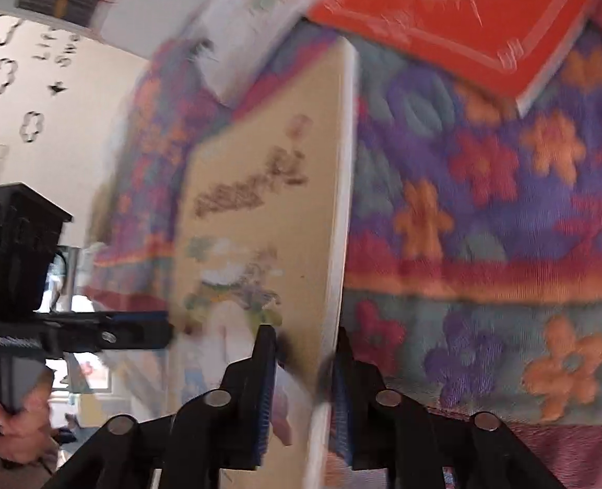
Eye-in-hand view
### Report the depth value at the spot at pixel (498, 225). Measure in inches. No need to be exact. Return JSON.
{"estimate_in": 3}

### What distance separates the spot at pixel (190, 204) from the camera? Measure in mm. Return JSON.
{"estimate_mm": 210}

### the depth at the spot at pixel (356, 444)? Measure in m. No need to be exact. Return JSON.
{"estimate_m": 0.06}

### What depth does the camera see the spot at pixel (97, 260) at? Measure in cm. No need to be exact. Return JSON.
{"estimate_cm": 46}

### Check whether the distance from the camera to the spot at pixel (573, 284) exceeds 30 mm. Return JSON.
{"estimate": true}

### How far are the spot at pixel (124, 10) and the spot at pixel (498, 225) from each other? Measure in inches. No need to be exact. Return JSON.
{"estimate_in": 30}

